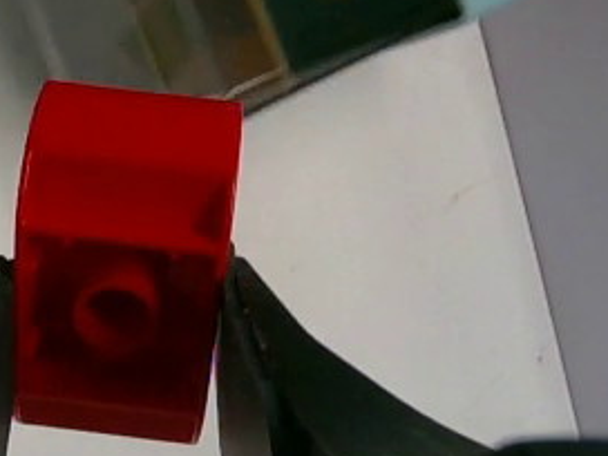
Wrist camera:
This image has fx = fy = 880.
(1) Is point x=604, y=95 further away from the camera than the red brick at x=126, y=215? Yes or no?
Solution: yes
(2) Is point x=488, y=90 further away from the camera than point x=130, y=202? Yes or no?
Solution: yes
(3) Is point x=112, y=378 further away from the camera than point x=515, y=57? Yes or no?
Solution: no
(4) Estimate the real-world distance between point x=488, y=90 and the red brick at x=126, y=215. In centimetres, please. No need to be exact. Answer in a sentence.
Solution: The straight-line distance between point x=488, y=90 and the red brick at x=126, y=215 is 53 centimeters.
(5) how far is it point x=441, y=150 to point x=604, y=95
In centimetres, please. No need to be exact. Tell me briefly.
Solution: Straight-line distance, point x=441, y=150 to point x=604, y=95: 10 centimeters.
(6) Along the viewing direction, how far away is point x=441, y=150, in centimetres? No need to be exact. Answer in a sentence.
Solution: The depth of point x=441, y=150 is 59 centimeters.
